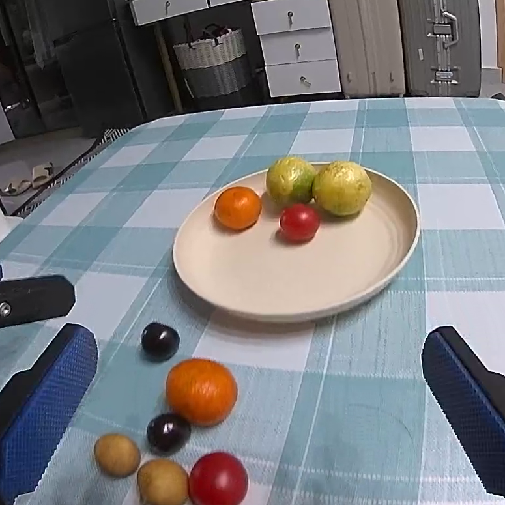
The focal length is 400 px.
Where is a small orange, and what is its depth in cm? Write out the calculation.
Pixel: (239, 206)
Edge pixels: (214, 208), (260, 208)
Span in the image = 260 - 214 = 46 px
Physical span ≈ 4.1 cm
Distance = focal length × physical span / span in the image = 400 × 4.1 / 46 = 35.7 cm
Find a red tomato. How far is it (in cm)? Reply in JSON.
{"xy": [217, 483], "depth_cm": 15.6}
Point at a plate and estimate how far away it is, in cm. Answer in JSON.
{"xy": [249, 274], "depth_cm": 30.9}
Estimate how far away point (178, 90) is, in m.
2.119
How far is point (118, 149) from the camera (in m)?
0.633
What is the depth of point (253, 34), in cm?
187.2
